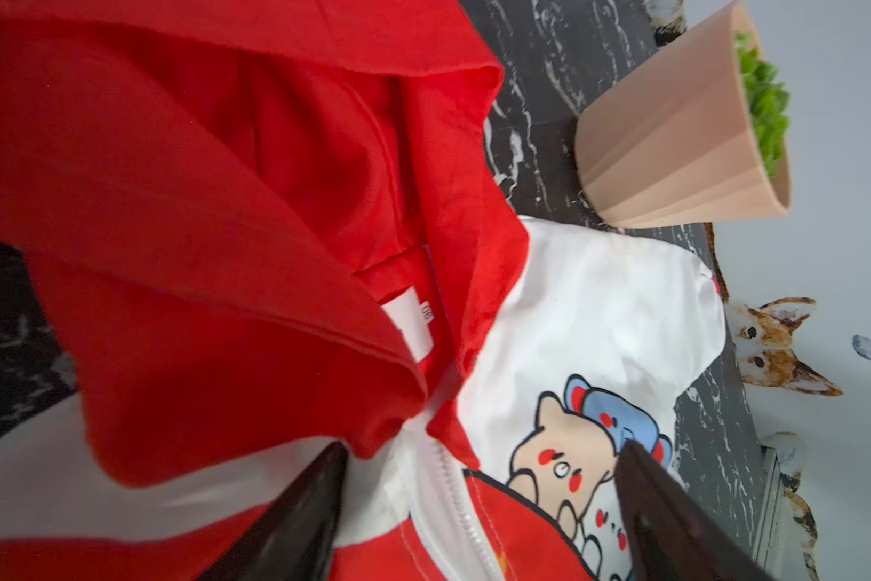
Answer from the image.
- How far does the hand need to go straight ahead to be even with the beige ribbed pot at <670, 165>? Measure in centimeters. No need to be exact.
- About 17 cm
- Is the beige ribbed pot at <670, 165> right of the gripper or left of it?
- Right
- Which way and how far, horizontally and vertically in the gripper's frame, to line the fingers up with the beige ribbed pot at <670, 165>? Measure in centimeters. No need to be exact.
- Right by 12 cm, up by 3 cm
